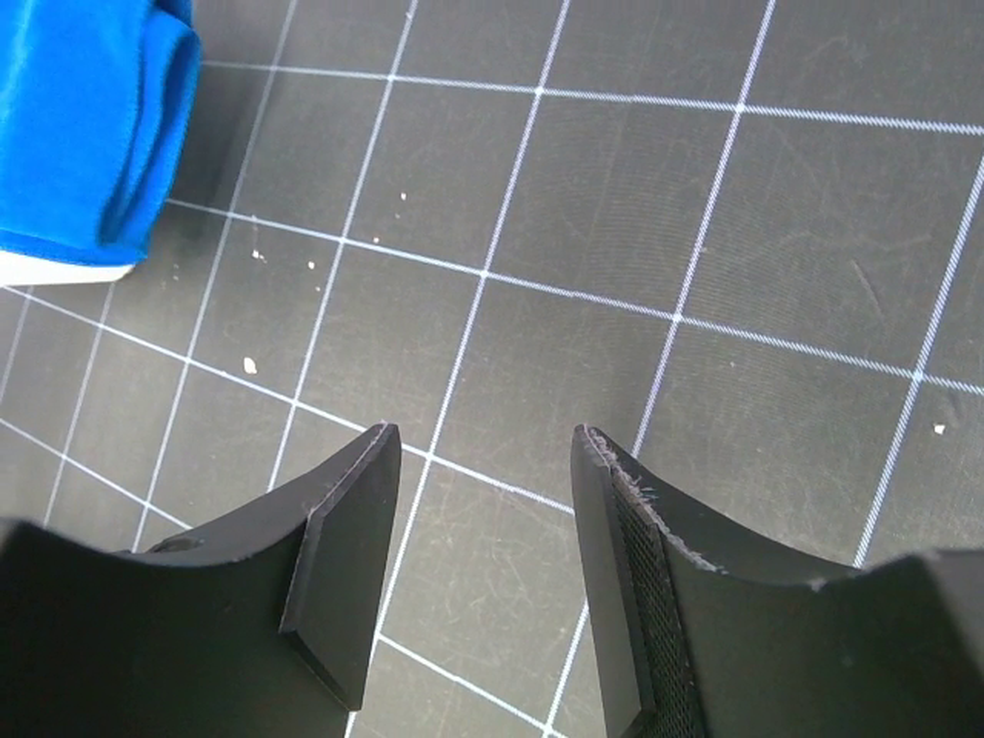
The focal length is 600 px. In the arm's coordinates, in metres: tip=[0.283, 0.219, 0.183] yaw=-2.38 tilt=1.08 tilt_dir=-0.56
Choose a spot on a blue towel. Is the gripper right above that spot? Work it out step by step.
Blue towel: pixel (97, 73)
Going straight down, the gripper lands at: (627, 453)
Gap right in the picture ≈ -0.287 m
Gap up in the picture ≈ 0.221 m
Picture right, in the arm's axes = (cos(yaw), sin(yaw)) = (cos(-2.38), sin(-2.38)) = (-0.724, -0.690)
Picture up, in the arm's axes = (-sin(yaw), cos(yaw)) = (0.690, -0.724)
Move = gap right × picture right + gap up × picture up = -0.287 × (-0.724, -0.690) + 0.221 × (0.690, -0.724) = (0.360, 0.038) m
Goal = tip + move = (0.283, 0.219) + (0.360, 0.038) = (0.643, 0.257) m
Length of the move = √(0.360² + 0.038²) = 0.362 m
Lined up (within 0.02 m)? 0.362 ≥ 0.02, so no
